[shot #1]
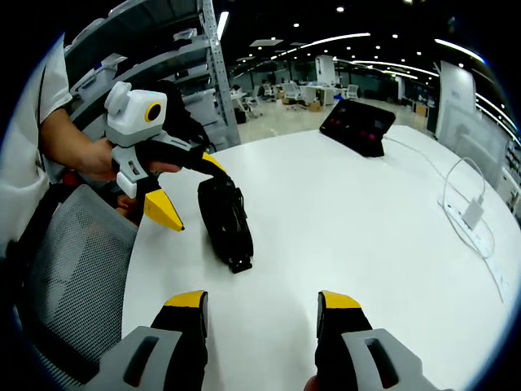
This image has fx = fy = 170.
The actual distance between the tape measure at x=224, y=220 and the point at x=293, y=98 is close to 4.5 meters.
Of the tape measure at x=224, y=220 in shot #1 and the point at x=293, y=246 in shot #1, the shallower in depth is the tape measure at x=224, y=220 in shot #1.
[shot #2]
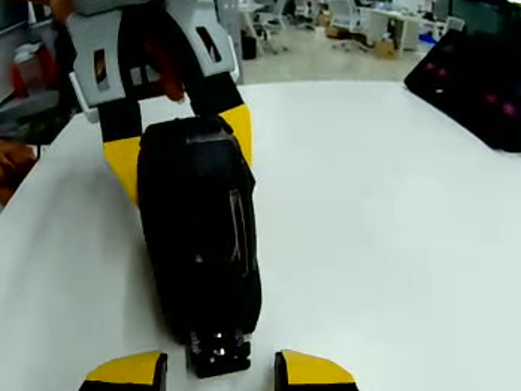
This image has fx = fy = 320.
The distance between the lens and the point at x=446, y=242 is 0.2 meters.
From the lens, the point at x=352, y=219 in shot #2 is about 0.2 meters away.
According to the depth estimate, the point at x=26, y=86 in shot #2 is 0.9 meters from the camera.
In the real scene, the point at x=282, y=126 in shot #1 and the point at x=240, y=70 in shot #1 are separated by 3.4 meters, point to point.
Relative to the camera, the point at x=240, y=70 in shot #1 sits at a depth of 4.1 meters.
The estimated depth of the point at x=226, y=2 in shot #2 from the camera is 0.7 meters.
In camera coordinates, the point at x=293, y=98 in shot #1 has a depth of 3.6 meters.
